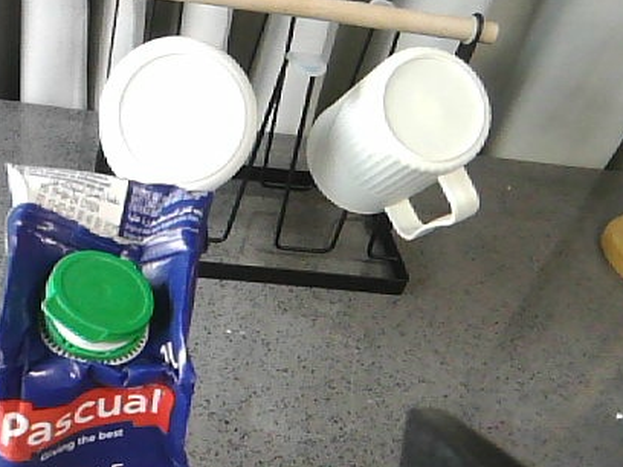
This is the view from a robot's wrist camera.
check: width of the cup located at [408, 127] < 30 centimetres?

Yes.

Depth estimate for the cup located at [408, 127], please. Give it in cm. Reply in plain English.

Measured from the camera, the cup located at [408, 127] is 42 centimetres away.

